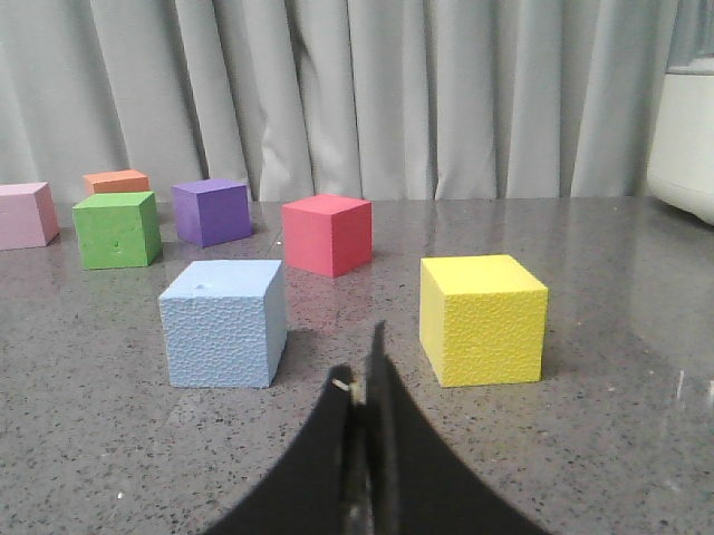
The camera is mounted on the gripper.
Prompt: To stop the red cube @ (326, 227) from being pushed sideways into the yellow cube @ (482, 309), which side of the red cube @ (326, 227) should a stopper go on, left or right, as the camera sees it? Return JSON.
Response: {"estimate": "right"}

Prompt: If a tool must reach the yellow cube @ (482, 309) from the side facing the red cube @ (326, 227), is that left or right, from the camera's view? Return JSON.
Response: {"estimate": "left"}

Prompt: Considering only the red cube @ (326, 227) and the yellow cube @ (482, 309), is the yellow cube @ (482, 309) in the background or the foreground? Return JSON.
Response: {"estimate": "the foreground"}

